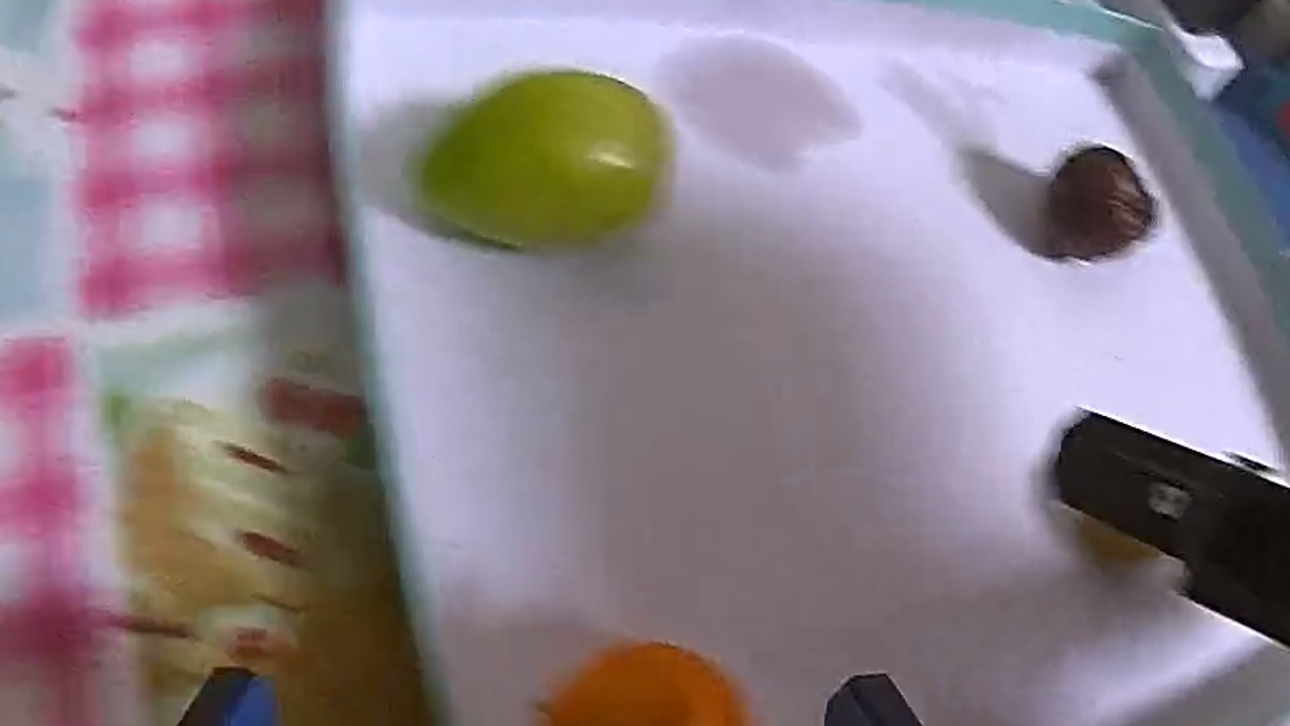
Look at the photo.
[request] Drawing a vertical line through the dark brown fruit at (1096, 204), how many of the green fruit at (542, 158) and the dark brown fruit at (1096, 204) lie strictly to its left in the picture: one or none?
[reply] one
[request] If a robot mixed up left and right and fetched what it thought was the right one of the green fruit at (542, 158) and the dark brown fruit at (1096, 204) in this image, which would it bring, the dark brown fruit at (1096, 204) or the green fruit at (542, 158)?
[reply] the green fruit
